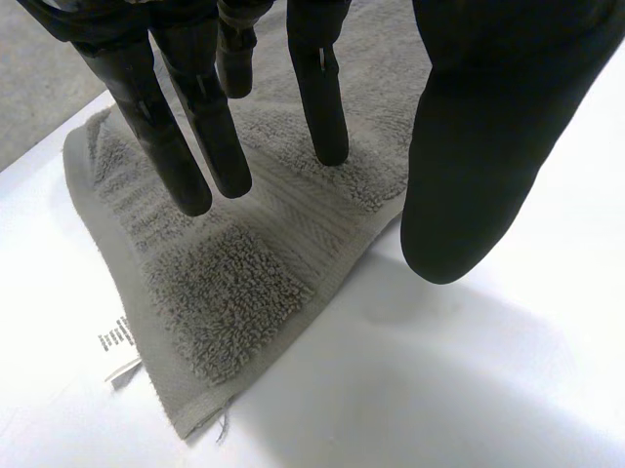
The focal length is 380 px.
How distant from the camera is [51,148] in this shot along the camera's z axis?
52.5 centimetres

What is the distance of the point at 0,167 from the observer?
0.559 m

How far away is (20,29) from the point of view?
53.6 centimetres

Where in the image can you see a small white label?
(117, 343)
